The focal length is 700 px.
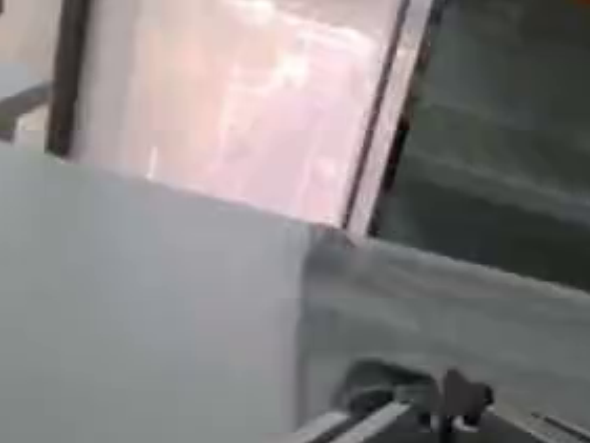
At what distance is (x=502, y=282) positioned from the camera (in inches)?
19.10

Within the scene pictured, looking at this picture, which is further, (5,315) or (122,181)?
(122,181)

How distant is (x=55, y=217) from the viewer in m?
0.429

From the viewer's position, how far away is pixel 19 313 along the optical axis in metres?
0.332

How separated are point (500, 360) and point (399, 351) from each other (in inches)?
2.53

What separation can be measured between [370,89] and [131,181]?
3.686 feet

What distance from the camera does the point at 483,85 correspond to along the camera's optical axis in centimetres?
134.0

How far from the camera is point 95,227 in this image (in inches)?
16.74

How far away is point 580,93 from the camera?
132.4 centimetres

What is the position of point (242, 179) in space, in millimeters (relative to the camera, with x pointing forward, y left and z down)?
(1692, 117, -100)

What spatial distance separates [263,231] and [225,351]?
0.151 meters

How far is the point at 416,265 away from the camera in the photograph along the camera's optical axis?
1.579 feet

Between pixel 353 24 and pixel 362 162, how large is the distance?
0.306 m

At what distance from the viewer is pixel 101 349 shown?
319 millimetres

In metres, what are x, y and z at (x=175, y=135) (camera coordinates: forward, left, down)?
(1.686, 0.272, -0.202)

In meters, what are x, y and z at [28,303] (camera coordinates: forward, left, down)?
(0.340, 0.121, 0.038)

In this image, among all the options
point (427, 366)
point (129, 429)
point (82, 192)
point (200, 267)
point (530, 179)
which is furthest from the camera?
point (530, 179)

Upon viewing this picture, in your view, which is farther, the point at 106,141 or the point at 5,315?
the point at 106,141

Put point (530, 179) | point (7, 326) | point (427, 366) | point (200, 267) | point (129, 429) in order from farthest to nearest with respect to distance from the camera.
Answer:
point (530, 179) → point (200, 267) → point (427, 366) → point (7, 326) → point (129, 429)

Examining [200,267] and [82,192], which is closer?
[200,267]

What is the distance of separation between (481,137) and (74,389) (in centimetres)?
105.3

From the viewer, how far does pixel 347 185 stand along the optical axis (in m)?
1.644

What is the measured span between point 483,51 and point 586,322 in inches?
38.09
